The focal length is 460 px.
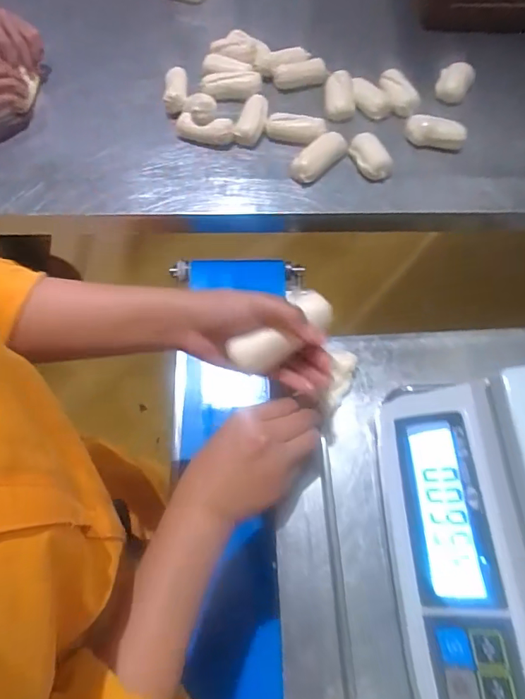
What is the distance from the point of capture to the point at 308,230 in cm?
60.5

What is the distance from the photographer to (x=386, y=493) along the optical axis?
1.279 ft

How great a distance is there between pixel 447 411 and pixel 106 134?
2.337 feet

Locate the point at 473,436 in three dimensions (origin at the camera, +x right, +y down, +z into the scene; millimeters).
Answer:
(163, 67, 363)

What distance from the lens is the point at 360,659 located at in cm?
36.5

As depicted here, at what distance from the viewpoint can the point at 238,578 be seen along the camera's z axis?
21.67 inches

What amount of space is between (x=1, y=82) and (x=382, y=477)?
0.80m

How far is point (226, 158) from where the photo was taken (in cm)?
68.6

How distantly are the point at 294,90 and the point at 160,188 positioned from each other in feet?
0.82

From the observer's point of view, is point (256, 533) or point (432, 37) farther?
point (432, 37)

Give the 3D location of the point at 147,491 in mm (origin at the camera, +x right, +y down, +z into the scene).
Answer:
(-160, 195, 644)

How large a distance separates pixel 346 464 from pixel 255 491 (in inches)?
3.52

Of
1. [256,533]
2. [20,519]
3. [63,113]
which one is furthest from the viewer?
[63,113]

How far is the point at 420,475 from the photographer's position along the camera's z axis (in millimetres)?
378

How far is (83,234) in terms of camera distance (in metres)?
0.71

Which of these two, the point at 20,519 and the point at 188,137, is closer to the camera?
the point at 20,519

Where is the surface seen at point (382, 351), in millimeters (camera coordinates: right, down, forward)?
(124, 1, 477)

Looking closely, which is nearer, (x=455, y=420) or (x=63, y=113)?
(x=455, y=420)

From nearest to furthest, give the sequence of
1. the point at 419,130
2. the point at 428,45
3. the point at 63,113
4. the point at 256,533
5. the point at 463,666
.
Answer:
the point at 463,666, the point at 256,533, the point at 419,130, the point at 63,113, the point at 428,45

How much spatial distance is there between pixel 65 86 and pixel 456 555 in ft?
3.21

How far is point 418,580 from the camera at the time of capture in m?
0.36

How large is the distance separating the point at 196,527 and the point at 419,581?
173mm

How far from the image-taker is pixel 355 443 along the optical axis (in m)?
0.41
